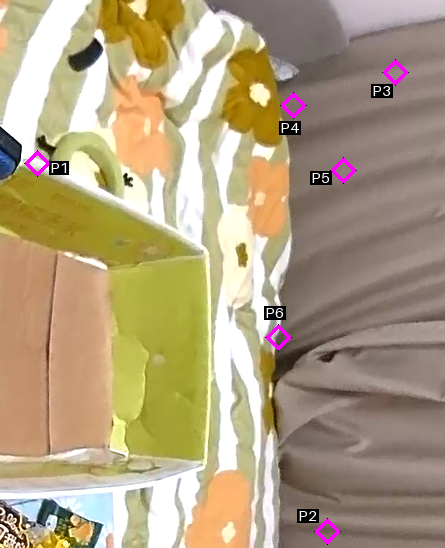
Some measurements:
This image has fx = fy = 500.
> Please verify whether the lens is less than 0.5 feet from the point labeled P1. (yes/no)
No
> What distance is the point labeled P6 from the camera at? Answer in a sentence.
The point labeled P6 sits 5 feet from the camera.
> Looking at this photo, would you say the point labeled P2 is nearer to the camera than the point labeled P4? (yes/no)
Yes
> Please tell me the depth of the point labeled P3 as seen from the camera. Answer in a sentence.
Looking through the camera, the point labeled P3 is about 4 feet away.
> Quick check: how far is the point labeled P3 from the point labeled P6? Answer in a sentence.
The 3D distance between the point labeled P3 and the point labeled P6 comes to 3 feet.
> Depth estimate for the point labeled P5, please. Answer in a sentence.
In this image, the depth of the point labeled P5 is roughly 5 feet.
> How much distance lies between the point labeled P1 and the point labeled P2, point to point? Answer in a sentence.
The point labeled P2 lies at a distance from the point labeled P1 of about 4 feet.
